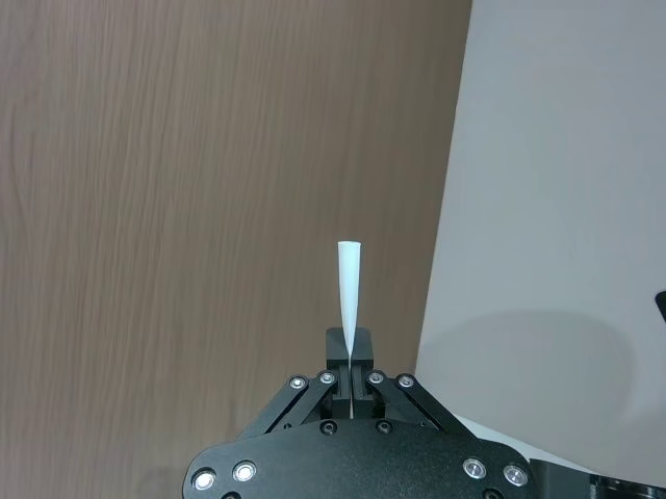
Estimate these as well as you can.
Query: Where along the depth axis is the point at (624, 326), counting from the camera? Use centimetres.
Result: 58.6 cm
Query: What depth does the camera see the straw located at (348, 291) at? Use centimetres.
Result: 16.7 cm
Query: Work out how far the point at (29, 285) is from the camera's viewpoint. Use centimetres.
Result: 27.9 cm
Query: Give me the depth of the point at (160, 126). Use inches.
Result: 13.0 in
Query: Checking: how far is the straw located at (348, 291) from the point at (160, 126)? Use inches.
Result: 9.8 in
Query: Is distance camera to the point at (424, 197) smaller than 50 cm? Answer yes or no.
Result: No
